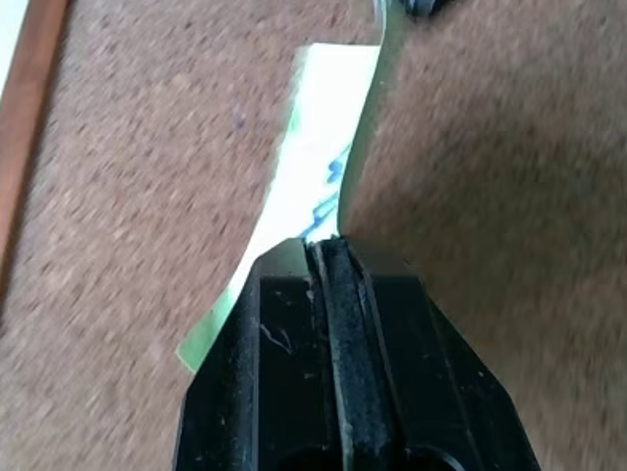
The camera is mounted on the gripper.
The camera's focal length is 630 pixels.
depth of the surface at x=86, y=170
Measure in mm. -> 178 millimeters
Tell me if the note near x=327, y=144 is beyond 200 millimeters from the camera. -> no
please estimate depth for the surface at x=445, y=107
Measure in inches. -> 6.1 inches
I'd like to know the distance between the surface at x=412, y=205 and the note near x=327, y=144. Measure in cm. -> 2.7 centimeters
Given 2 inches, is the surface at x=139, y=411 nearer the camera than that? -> no
